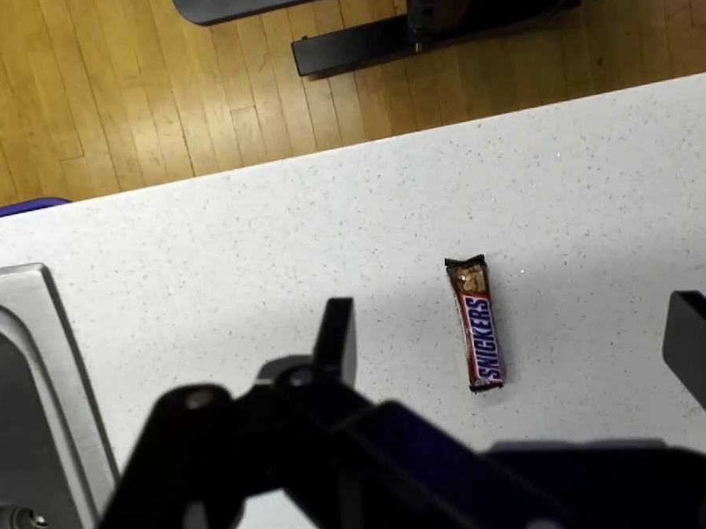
Depth estimate for the packet at 477,325, please. In cm, please. Number only. -> 47.4
the camera and point 605,58 more than 200 centimeters apart? (Y/N) -> N
How far back from the lens is point 421,364? In cm, please. Number only. -> 50.8
Where along the depth axis is point 313,96, counting from the camera? In cm, please. Number only. -> 130.3
depth from camera for point 48,370
In cm, please. Number only. -> 53.1
Depth ordering question: point 605,163 in front of point 393,48 relative to the camera? (Y/N) -> Y
So is point 267,232 further from the camera than 20 centimeters, would you say? (Y/N) -> Y
Distance of point 393,48 relative to the packet at 477,325? In cm, please. Number only. -> 88.5
